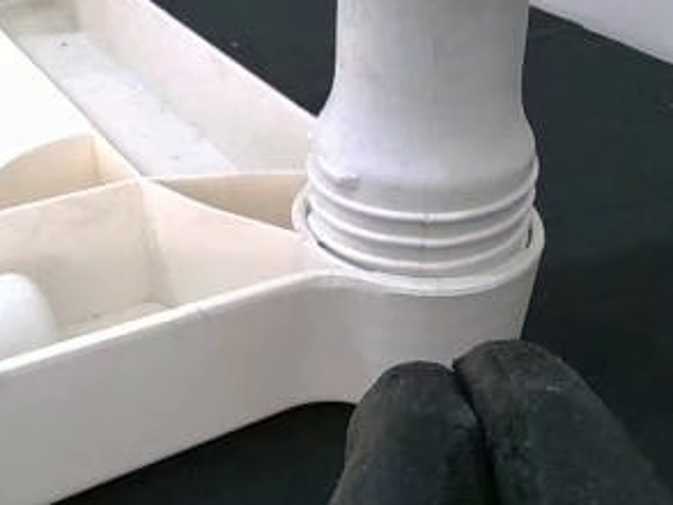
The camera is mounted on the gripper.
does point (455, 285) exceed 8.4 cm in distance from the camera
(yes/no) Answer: Yes
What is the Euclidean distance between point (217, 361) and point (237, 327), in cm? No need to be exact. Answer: Roughly 1 cm
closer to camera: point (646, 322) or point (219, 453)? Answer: Point (219, 453)
